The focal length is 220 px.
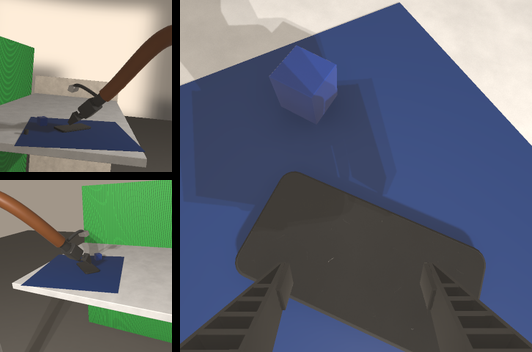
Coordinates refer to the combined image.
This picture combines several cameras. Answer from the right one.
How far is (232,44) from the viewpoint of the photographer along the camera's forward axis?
0.644 ft

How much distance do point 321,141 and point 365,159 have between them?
3.6 centimetres

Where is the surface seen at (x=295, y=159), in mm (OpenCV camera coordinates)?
(-45, -12, 165)

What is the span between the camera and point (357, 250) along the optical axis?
139mm

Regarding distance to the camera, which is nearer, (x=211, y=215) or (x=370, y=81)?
(x=211, y=215)

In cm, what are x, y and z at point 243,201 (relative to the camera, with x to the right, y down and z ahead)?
(-7.8, 1.8, 15.2)

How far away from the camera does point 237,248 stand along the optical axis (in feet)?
0.47

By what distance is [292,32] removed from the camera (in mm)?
206

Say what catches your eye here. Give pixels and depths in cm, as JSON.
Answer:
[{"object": "phone", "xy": [355, 260], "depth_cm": 13.7}, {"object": "block", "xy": [305, 83], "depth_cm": 14.7}]

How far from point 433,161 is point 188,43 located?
0.765 ft

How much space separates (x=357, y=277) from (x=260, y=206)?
80mm

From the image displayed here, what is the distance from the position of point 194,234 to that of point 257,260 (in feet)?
0.16

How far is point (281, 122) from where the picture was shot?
0.17 metres

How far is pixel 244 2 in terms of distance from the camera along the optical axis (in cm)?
21.4

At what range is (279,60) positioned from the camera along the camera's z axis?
0.19 m

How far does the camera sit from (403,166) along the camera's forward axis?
0.17 meters

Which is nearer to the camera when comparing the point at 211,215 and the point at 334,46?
the point at 211,215

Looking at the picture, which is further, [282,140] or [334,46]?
[334,46]
